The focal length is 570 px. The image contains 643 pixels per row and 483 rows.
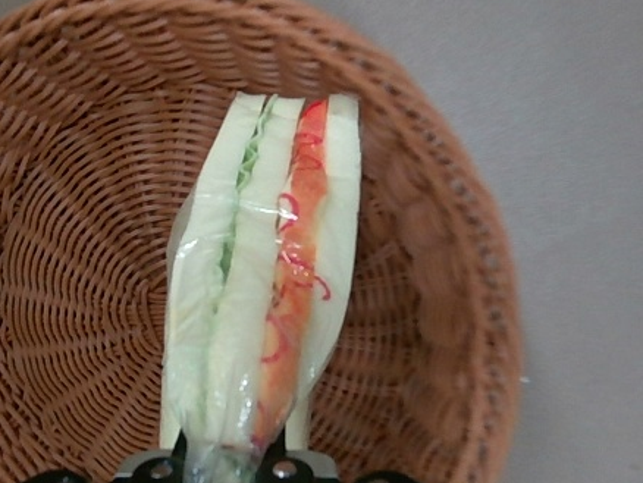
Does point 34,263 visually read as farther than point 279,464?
Yes

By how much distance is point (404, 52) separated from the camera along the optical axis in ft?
0.848

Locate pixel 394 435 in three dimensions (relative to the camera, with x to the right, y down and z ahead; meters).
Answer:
(0.033, 0.088, 0.260)

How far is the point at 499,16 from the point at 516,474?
21.1 cm

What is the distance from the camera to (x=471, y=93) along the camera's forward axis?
10.10 inches

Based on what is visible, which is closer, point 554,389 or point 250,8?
point 250,8

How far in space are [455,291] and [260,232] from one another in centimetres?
9.6

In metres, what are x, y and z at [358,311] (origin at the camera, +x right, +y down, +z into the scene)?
(0.017, 0.032, 0.259)

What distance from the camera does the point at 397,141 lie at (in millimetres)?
211

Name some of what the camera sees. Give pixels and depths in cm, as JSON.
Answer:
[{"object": "sandwich", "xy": [250, 264], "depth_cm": 15.1}, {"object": "basket", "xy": [2, 309], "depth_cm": 29.0}]

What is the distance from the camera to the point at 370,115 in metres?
0.214

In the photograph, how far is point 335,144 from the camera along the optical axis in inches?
7.07

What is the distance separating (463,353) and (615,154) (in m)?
0.111

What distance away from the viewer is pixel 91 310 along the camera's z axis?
0.932 ft

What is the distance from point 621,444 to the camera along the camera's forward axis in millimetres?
268

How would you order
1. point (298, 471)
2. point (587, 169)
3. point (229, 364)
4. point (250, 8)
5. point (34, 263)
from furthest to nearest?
point (34, 263), point (587, 169), point (250, 8), point (229, 364), point (298, 471)

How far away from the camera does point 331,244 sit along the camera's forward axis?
160 millimetres

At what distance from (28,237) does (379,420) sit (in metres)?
0.197
